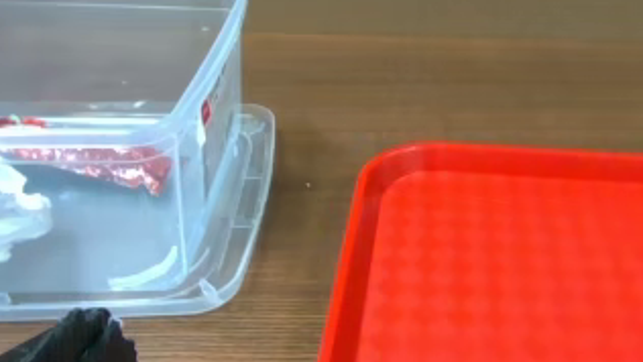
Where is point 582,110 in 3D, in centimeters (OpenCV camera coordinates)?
(20.2, -5.3, 48.4)

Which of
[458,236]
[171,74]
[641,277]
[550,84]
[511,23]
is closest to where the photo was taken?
[641,277]

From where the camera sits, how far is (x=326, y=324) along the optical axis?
12.26 inches

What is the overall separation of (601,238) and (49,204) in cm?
28.7

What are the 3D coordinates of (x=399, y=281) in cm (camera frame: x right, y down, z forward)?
(4.1, 5.2, 34.6)

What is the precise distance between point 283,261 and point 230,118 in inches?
3.62

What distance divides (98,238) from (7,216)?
42 millimetres

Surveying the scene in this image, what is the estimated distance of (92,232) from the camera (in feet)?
1.193

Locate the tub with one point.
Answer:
(222, 129)

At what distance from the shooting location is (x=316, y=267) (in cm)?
36.2

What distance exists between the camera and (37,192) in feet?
1.096

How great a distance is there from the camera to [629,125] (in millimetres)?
466

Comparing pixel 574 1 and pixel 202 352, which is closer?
pixel 202 352

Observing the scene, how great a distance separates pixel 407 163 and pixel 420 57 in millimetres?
177

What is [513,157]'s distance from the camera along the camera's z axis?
1.354ft

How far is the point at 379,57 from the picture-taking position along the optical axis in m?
0.566

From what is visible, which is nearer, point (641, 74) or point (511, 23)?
point (641, 74)

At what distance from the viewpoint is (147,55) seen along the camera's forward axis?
439 mm
